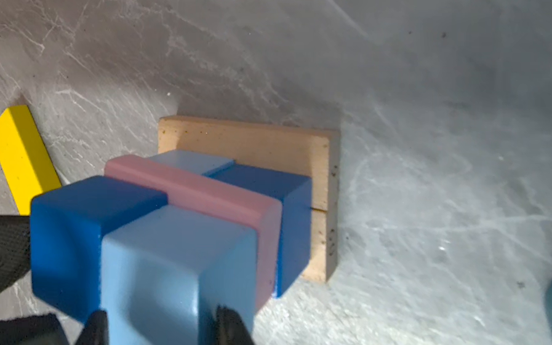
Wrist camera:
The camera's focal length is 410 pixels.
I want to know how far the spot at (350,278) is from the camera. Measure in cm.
17.7 cm
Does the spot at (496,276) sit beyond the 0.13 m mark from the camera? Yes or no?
Yes
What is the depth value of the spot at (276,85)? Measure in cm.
17.1 cm
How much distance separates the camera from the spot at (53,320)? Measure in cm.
9.6 cm
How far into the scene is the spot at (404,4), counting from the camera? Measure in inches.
5.9 in
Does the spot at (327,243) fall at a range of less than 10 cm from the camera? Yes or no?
No
